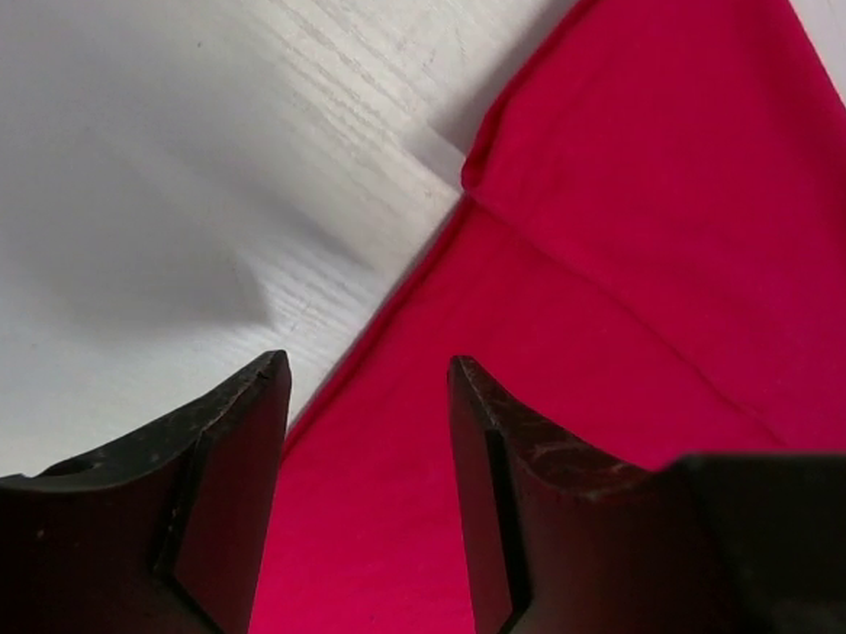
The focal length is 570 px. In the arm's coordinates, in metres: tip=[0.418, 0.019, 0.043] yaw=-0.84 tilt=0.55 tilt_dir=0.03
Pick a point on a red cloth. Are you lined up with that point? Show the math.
Red cloth: at (647, 261)
Going straight down, the gripper lands at: (338, 322)
Offset right in the image ≈ 0.108 m
Offset up in the image ≈ 0.007 m
Image right, in the arm's axes = (cos(yaw), sin(yaw)) = (cos(-0.84), sin(-0.84)) = (0.667, -0.745)
Image up, in the arm's axes = (-sin(yaw), cos(yaw)) = (0.745, 0.667)
Move = offset right × image right + offset up × image up = 0.108 × (0.667, -0.745) + 0.007 × (0.745, 0.667) = (0.077, -0.076) m
Goal = tip + move = (0.418, 0.019) + (0.077, -0.076) = (0.495, -0.057) m
Distance to move = √(0.077² + (-0.076)²) = 0.108 m
Lined up (within 0.02 m)? 0.108 ≥ 0.02, so no
